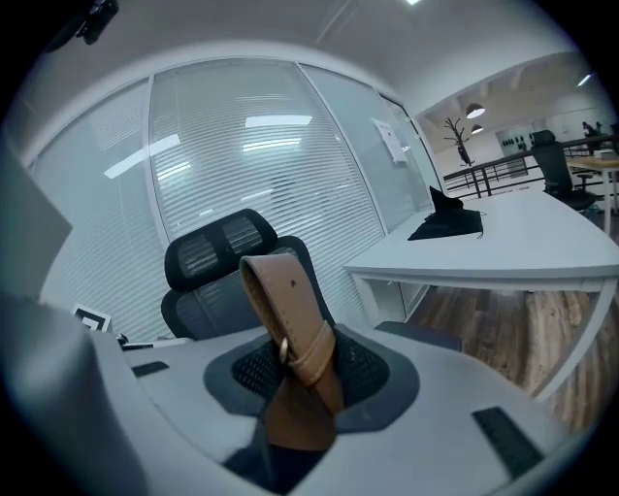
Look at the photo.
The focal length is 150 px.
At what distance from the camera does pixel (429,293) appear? Approximately 116.6 cm
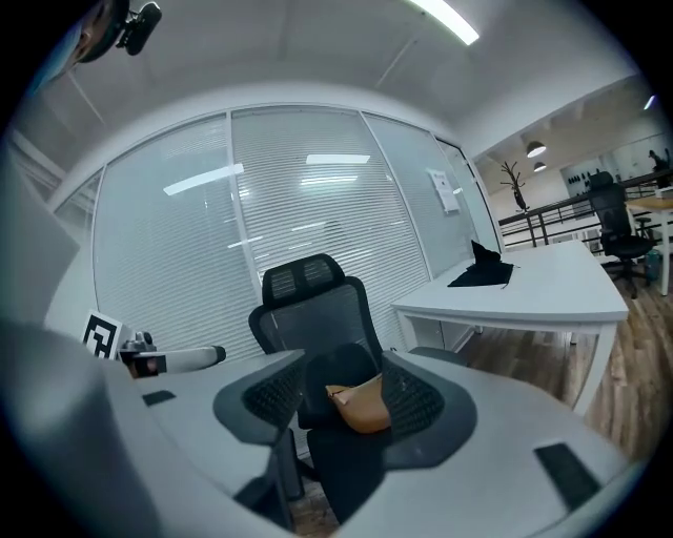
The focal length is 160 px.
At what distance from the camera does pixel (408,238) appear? Approximately 104.7 cm
